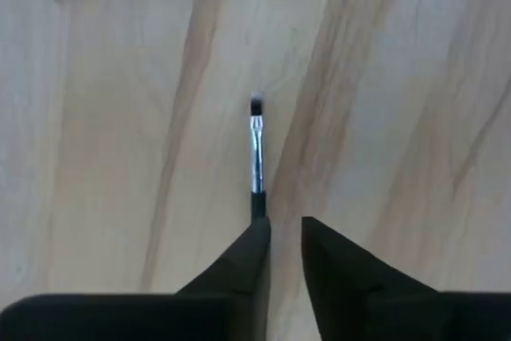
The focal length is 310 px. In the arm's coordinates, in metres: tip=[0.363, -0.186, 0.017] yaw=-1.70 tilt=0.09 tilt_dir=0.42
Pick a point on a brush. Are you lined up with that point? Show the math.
Brush: at (257, 155)
Where the gripper would land: (279, 202)
Error right in the image ≈ -0.010 m
Error up in the image ≈ 0.020 m
Image right, in the arm's axes = (cos(yaw), sin(yaw)) = (cos(-1.70), sin(-1.70)) = (-0.129, -0.992)
Image up, in the arm's axes = (-sin(yaw), cos(yaw)) = (0.992, -0.129)
Move = error right · image right + error up · image up = -0.010 · (-0.129, -0.992) + 0.020 · (0.992, -0.129) = (0.021, 0.007) m
Goal = tip + move = (0.363, -0.186) + (0.021, 0.007) = (0.384, -0.179) m
Length of the move = √(0.021² + 0.007²) = 0.022 m
Lined up (within 0.02 m)? 0.022 ≥ 0.02, so no
